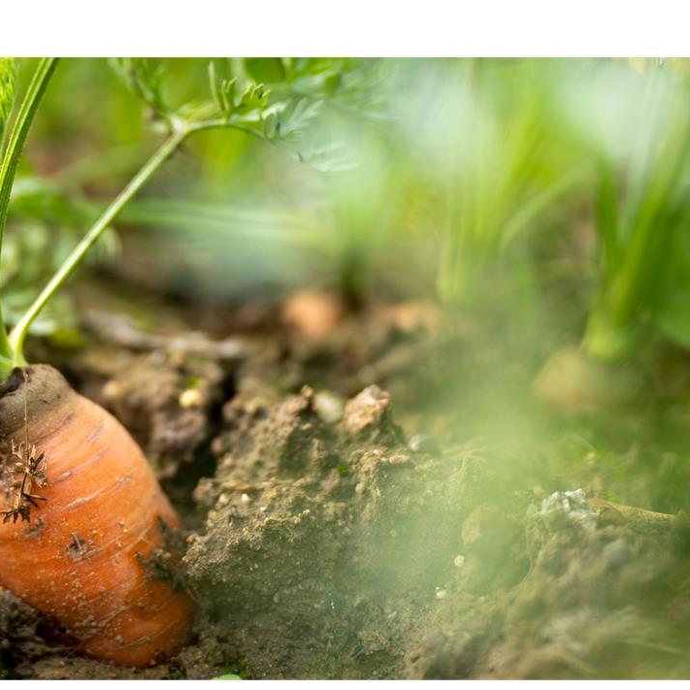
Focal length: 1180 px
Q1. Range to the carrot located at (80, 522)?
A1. 248mm.

